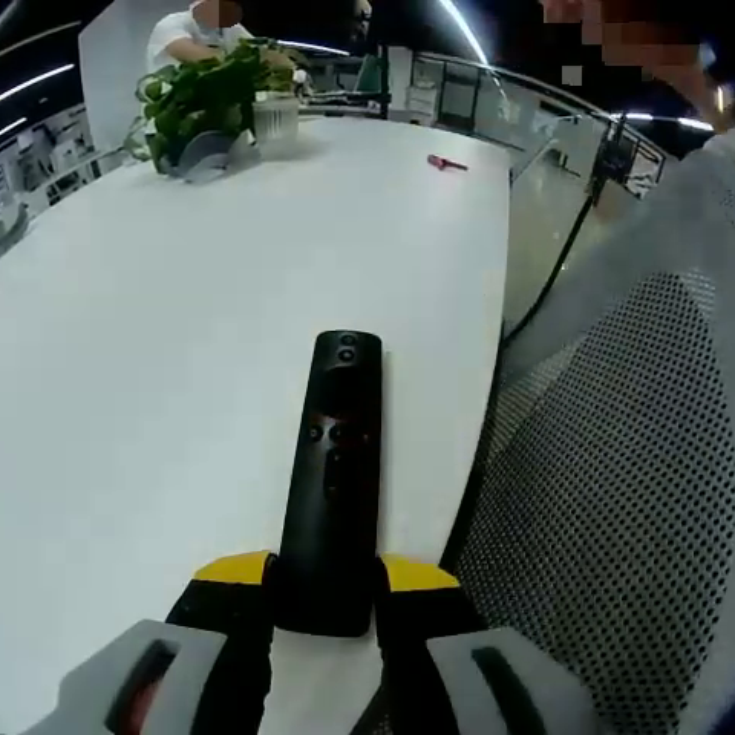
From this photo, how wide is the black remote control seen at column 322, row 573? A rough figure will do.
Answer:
4 cm
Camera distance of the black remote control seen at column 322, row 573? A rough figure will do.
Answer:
10 cm
